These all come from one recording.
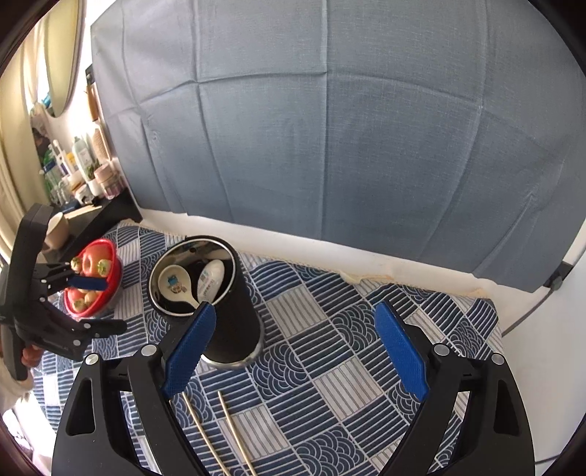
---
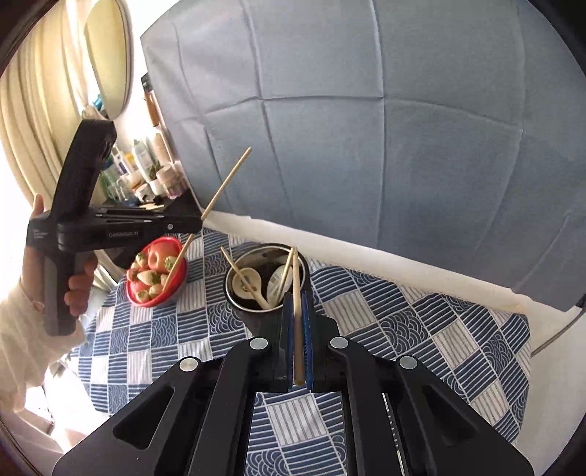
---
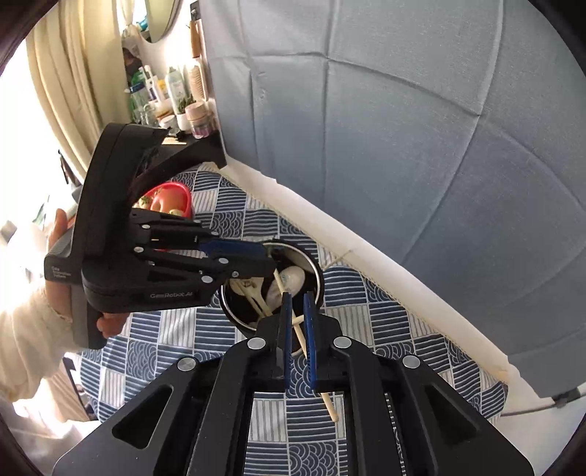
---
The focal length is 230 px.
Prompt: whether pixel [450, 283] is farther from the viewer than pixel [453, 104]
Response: Yes

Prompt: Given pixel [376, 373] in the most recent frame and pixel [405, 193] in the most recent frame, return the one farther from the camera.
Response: Pixel [405, 193] in the most recent frame

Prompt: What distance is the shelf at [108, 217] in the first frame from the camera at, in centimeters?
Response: 49.8 centimeters

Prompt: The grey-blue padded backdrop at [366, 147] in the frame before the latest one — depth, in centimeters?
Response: 31.0 centimeters

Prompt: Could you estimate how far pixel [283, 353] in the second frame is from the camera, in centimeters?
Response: 7.8 centimeters

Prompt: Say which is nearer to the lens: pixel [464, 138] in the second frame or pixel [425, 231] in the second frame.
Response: Pixel [464, 138] in the second frame

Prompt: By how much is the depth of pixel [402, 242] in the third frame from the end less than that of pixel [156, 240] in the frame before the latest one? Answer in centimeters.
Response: 10.6 centimeters

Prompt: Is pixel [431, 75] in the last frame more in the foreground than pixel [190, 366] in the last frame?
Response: No

